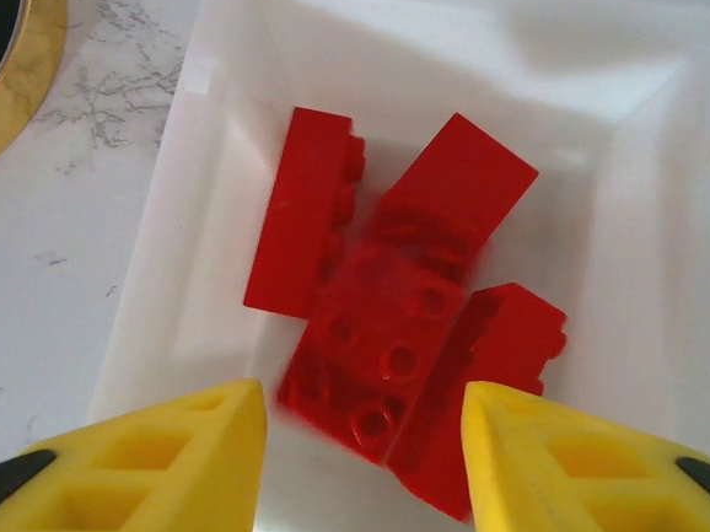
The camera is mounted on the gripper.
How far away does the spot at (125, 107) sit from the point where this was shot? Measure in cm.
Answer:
19.0 cm
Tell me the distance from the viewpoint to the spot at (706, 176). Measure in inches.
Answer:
3.8 in
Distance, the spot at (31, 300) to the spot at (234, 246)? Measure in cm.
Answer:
10.6 cm
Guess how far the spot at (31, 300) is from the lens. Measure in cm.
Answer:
18.2 cm
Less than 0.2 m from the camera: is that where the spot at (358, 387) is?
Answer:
yep
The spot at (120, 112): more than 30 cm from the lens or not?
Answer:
nope
